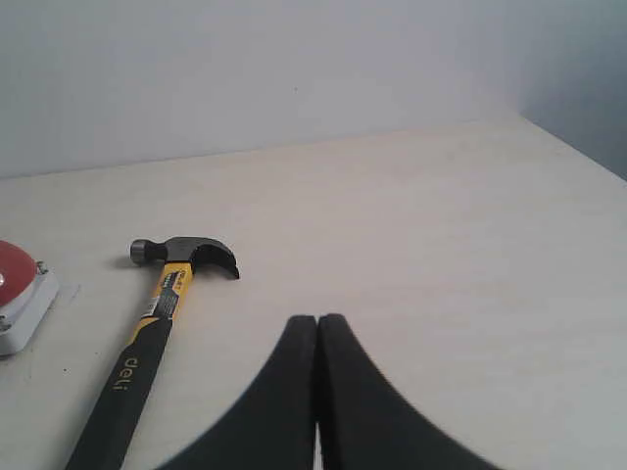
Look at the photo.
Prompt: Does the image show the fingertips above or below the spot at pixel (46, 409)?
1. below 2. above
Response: 2

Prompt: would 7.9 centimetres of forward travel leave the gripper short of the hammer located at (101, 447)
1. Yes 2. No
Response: 1

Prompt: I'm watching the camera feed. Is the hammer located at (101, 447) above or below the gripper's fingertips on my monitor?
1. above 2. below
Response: 2

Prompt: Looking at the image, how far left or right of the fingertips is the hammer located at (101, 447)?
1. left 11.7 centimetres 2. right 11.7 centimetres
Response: 1

